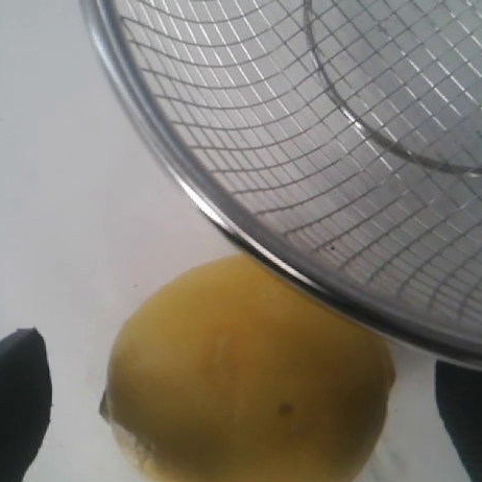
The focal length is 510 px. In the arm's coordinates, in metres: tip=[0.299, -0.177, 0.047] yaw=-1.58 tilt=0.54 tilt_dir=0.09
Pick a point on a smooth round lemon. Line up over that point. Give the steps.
Smooth round lemon: at (246, 393)
Spot straight below the gripper: (244, 364)
Offset right in the image ≈ 0.001 m
Offset up in the image ≈ -0.004 m
Image right, in the arm's axes = (cos(yaw), sin(yaw)) = (cos(-1.58), sin(-1.58)) = (-0.009, -1.000)
Image up, in the arm's axes = (-sin(yaw), cos(yaw)) = (1.000, -0.009)
Move = offset right × image right + offset up × image up = 0.001 × (-0.009, -1.000) + (-0.004) × (1.000, -0.009) = (-0.004, -0.001) m
Goal = tip + move = (0.299, -0.177) + (-0.004, -0.001) = (0.295, -0.178) m
Length of the move = √((-0.004)² + (-0.001)²) = 0.004 m
Already lined up (within 0.02 m)? 0.004 < 0.02, so yes
